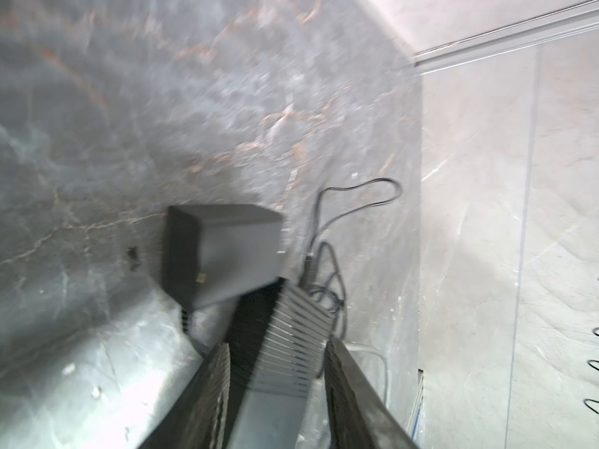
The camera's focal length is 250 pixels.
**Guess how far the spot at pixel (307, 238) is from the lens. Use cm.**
20 centimeters

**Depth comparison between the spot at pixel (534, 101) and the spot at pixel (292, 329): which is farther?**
The spot at pixel (534, 101)

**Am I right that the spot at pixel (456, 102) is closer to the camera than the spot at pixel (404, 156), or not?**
No

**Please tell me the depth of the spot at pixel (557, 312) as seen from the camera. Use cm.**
56 centimeters

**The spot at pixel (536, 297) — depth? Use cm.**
57 centimeters

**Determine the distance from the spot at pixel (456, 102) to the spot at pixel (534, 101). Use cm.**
12 centimeters

